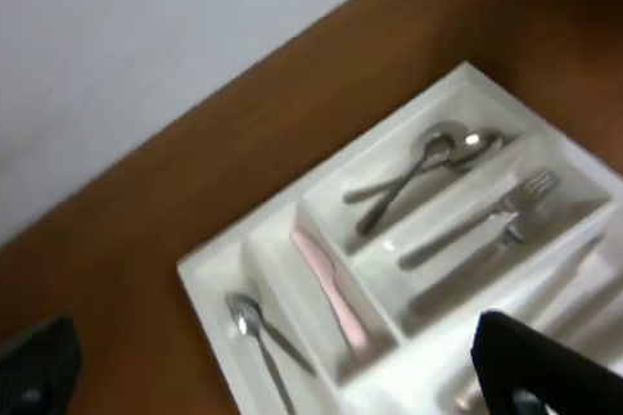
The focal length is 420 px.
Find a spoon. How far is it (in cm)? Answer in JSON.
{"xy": [482, 143], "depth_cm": 48.3}
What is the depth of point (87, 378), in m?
0.541
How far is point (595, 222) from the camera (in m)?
0.389
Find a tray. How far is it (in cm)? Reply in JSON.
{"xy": [402, 383], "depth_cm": 41.2}
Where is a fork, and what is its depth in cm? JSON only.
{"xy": [533, 188], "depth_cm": 45.5}
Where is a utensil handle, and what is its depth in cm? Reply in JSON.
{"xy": [423, 252], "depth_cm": 46.9}
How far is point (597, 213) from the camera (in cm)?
38.8
